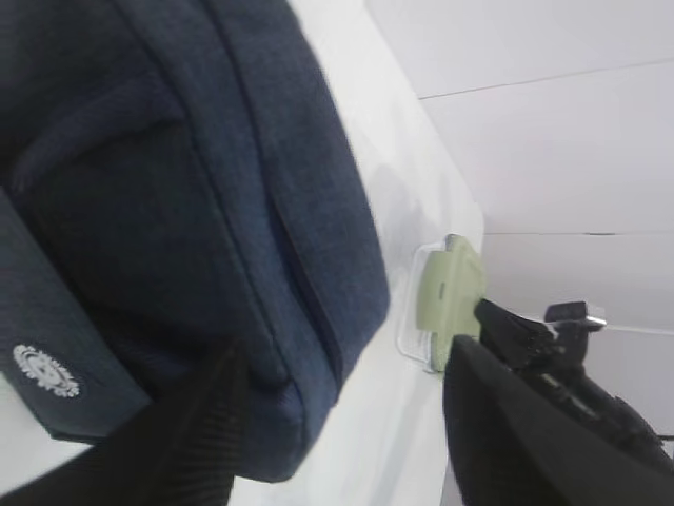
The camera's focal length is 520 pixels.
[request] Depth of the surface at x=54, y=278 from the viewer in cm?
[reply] 18.7
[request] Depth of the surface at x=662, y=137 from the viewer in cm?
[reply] 68.6
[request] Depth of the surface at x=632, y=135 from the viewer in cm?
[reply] 69.4
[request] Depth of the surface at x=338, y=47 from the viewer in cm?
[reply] 53.8
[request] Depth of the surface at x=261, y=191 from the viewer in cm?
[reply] 19.7
